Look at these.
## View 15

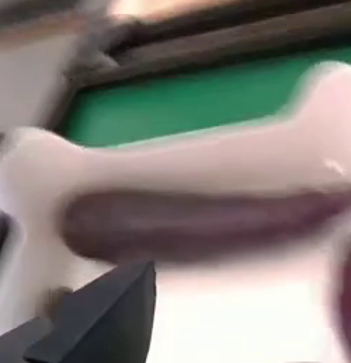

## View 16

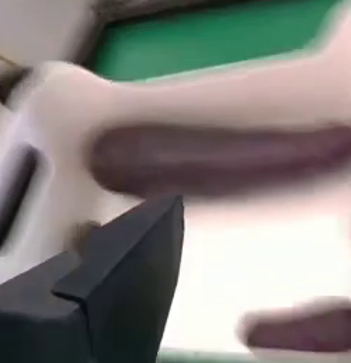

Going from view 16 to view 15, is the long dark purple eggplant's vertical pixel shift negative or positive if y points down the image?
Positive
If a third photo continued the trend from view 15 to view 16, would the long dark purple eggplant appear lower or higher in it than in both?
Higher
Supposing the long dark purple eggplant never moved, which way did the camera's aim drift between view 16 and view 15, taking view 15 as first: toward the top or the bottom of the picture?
The bottom
